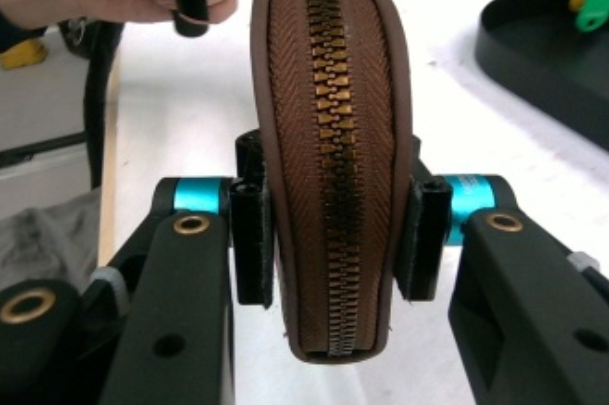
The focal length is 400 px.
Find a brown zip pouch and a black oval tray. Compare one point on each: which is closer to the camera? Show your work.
Brown zip pouch: pixel (328, 45), depth ≈ 8.0 cm
Black oval tray: pixel (602, 76), depth ≈ 28.5 cm
Depths: 8.0 < 28.5
Answer: brown zip pouch
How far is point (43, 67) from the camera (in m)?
2.271
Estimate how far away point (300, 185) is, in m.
0.083
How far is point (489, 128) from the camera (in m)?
0.260
